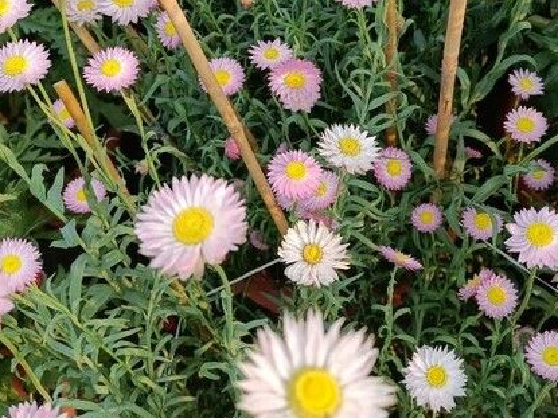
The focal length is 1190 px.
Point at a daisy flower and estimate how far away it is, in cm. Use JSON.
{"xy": [315, 397], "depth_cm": 35.9}
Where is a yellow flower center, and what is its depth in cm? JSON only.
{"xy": [315, 395], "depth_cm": 35.9}
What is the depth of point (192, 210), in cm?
44.8
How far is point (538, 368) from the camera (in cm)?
60.0
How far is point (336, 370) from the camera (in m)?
0.365
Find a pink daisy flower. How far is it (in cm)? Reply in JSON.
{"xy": [191, 225], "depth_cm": 44.5}
